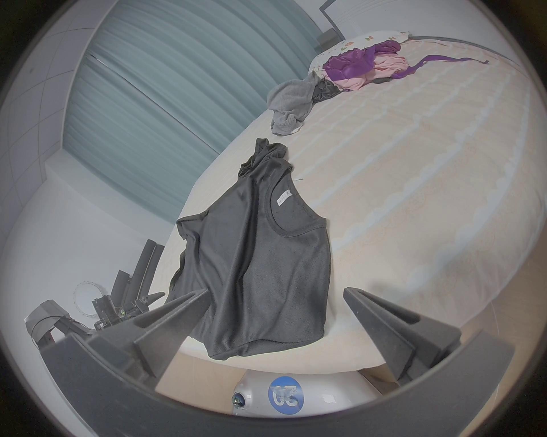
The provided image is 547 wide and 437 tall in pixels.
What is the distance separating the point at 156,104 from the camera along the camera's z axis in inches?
41.48

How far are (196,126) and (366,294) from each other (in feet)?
6.115

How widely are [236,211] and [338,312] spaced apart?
30.0cm

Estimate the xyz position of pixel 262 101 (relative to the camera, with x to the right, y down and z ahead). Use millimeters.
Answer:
(-109, -1179, 1245)

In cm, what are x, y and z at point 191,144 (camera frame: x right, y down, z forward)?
(-94.5, -85.5, 146.9)

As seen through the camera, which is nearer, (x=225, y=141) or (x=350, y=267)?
(x=350, y=267)

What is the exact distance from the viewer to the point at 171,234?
94.5 centimetres

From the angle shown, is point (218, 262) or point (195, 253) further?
point (195, 253)

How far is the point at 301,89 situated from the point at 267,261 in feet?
1.745

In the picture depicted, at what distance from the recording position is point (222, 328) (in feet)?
0.537

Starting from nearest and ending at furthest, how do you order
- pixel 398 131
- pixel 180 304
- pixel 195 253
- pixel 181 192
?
pixel 180 304 → pixel 398 131 → pixel 195 253 → pixel 181 192

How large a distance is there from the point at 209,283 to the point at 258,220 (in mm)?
168

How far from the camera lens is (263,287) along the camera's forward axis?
0.186 meters

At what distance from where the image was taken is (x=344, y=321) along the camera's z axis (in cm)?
11.1

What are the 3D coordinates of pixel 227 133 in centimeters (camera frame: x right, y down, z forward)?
(-50.5, -93.9, 144.6)

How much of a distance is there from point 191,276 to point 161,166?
194.0cm

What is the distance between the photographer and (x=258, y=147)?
42.7 centimetres

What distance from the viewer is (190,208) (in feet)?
2.876

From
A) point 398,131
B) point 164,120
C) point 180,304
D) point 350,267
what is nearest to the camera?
point 180,304

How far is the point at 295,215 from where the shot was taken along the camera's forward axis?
0.719ft

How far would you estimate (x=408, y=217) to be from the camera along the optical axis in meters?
0.115

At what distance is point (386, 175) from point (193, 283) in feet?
1.448

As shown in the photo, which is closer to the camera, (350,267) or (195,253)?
(350,267)
